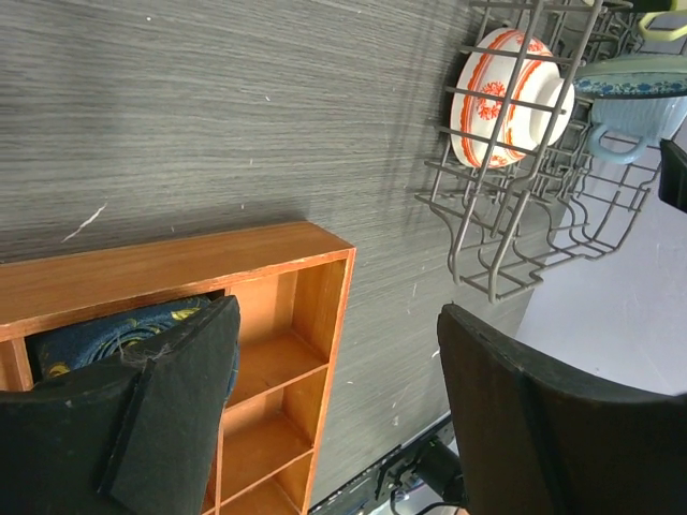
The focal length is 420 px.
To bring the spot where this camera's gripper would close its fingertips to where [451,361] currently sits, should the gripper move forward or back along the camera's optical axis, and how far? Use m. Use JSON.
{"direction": "back", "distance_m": 0.018}

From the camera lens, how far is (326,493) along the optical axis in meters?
0.493

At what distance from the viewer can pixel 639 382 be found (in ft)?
2.261

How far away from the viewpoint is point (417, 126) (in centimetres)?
33.0

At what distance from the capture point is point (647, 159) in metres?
0.614

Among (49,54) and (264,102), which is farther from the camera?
(264,102)

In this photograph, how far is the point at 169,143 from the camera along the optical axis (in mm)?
206

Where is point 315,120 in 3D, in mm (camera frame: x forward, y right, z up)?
(261, -18, 86)

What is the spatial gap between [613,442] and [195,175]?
21.4 centimetres

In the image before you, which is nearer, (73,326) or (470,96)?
(73,326)

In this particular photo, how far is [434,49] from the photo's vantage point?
0.307 meters

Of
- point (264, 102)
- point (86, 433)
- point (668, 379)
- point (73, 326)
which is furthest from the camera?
point (668, 379)

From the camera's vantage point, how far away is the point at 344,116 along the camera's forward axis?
10.85 inches

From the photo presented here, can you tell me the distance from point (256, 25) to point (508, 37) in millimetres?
208

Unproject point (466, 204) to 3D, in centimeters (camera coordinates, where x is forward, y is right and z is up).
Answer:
(42.5, 12.4, 5.5)

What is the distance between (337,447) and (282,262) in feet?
1.035

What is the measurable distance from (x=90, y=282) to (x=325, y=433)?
1.048ft

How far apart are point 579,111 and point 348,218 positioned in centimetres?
40.2

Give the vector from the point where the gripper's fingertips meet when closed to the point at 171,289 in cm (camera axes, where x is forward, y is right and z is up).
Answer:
(3.5, -7.4, 0.4)

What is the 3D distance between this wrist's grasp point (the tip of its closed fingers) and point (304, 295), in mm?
153

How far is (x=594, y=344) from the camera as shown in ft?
2.392

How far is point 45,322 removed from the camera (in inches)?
6.06

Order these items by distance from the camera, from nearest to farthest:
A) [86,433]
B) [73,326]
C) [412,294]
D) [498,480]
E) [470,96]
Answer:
[86,433], [498,480], [73,326], [470,96], [412,294]

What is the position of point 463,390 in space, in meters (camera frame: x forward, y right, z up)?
(0.119, 0.034, -0.037)

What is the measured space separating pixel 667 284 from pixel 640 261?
5.0cm

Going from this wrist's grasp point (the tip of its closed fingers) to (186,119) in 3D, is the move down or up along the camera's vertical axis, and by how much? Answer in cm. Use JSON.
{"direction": "up", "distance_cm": 8.6}

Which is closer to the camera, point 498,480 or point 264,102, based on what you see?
point 498,480
